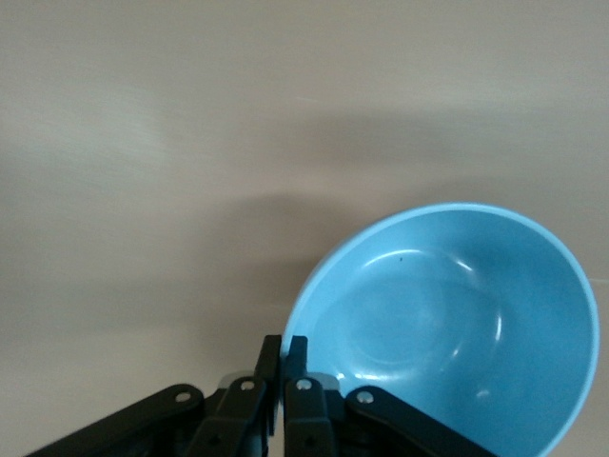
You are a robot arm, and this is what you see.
which nearer pixel <522, 209> vs pixel <279, 356> ... Pixel <279, 356>
farther object (pixel <207, 400> | pixel <52, 129>) ... Pixel <52, 129>
depth of pixel <455, 170> ... 0.236 meters
